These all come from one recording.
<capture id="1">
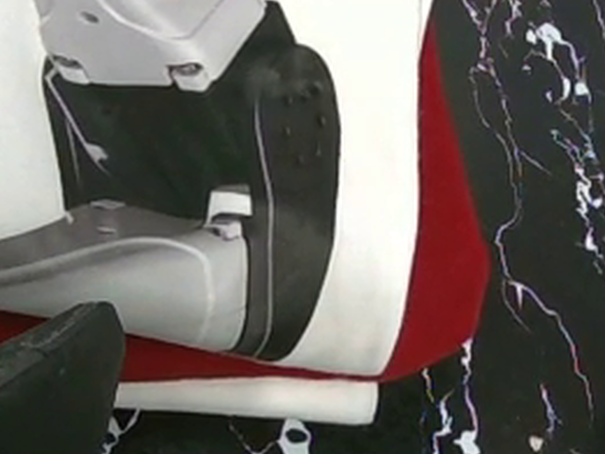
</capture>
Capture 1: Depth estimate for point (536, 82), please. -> 40 cm.
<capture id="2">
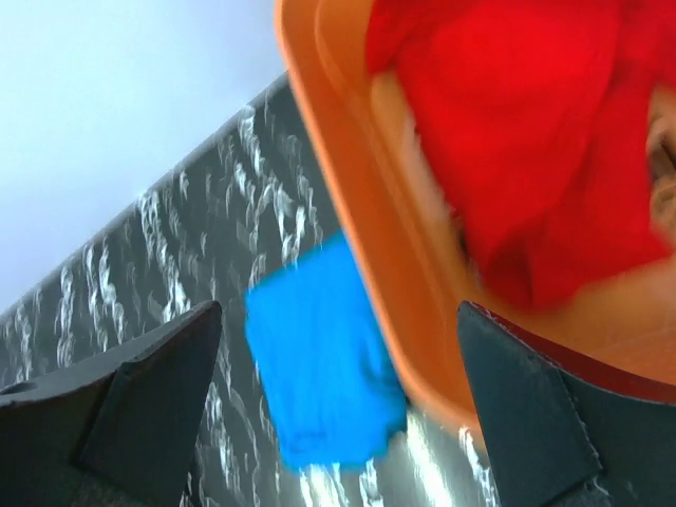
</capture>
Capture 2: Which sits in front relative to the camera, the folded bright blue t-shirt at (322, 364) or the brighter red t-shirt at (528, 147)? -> The brighter red t-shirt.
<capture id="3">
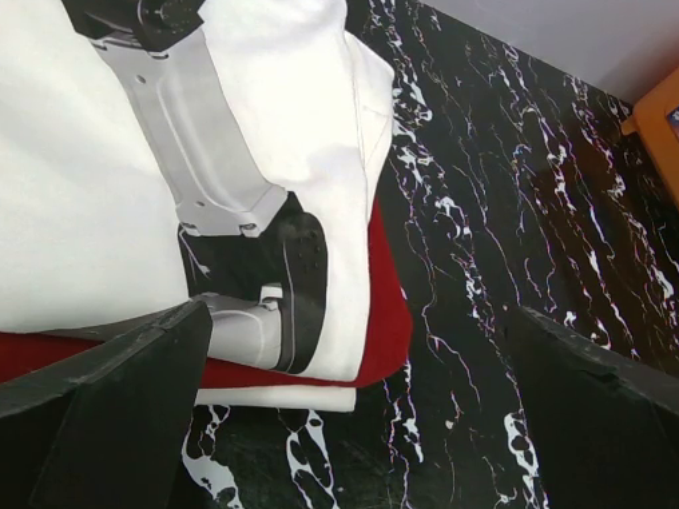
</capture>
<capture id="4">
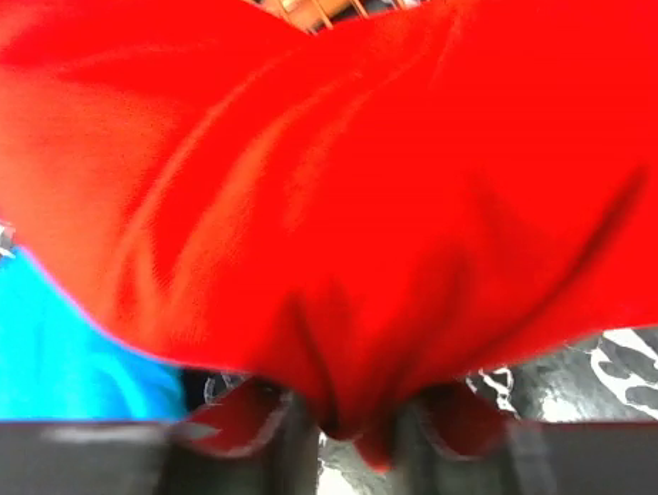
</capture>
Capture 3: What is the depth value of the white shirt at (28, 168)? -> 18 cm.
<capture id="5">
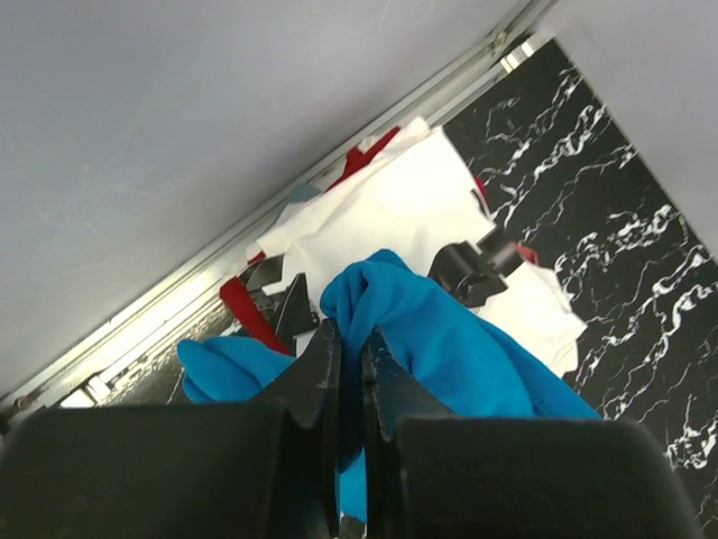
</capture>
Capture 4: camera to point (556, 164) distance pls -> 12 cm.
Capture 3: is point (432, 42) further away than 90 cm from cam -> No.
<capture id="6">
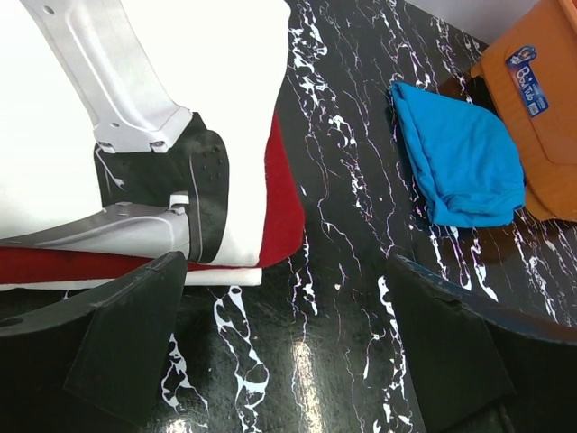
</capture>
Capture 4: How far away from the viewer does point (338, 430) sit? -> 11 cm.
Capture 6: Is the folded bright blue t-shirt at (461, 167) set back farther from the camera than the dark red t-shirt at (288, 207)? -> Yes.
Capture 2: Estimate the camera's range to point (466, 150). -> 33 cm.
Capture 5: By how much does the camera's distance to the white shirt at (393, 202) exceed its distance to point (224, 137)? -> 10 cm.
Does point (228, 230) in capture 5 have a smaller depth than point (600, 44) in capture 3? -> Yes.
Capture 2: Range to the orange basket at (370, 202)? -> 30 cm.
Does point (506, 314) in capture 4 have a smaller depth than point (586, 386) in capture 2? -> No.
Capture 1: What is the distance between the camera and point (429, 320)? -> 23 cm.
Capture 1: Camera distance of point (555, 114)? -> 40 cm.
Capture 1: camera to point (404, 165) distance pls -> 21 cm.
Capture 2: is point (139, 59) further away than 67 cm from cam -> No.
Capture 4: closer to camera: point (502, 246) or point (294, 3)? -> Point (502, 246).
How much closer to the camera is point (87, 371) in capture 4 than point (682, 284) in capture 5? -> 31 cm.
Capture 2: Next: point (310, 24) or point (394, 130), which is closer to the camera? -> Point (310, 24).
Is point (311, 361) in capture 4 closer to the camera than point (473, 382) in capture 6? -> No.
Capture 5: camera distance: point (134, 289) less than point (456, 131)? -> Yes.
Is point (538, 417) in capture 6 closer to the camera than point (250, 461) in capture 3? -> Yes.
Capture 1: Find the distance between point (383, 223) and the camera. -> 20 cm.
